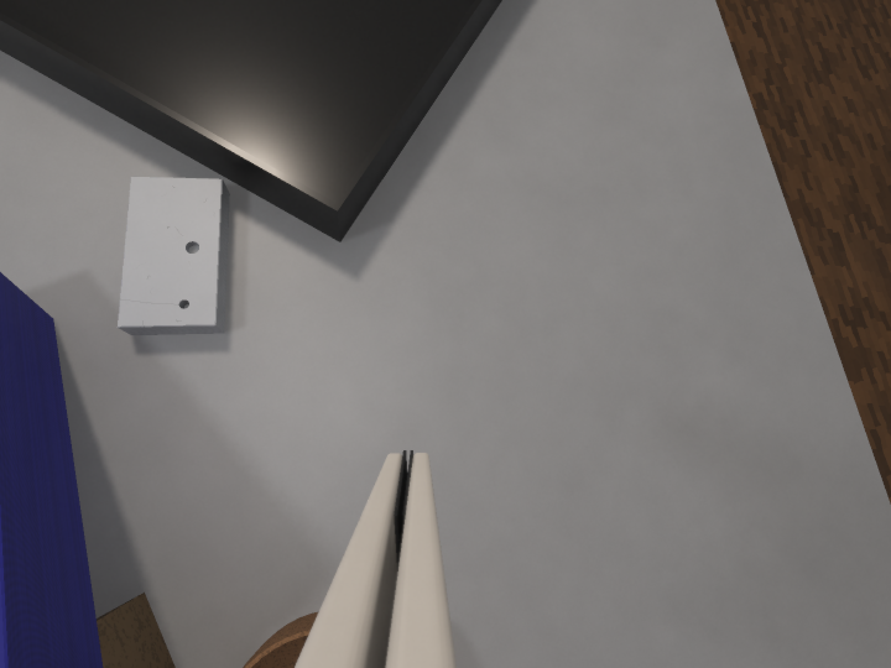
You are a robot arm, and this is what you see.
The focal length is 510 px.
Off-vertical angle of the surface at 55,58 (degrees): 1
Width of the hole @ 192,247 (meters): 0.007
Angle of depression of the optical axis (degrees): 73
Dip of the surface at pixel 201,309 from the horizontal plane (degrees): 0
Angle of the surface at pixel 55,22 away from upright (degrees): 90
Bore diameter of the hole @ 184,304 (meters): 0.005
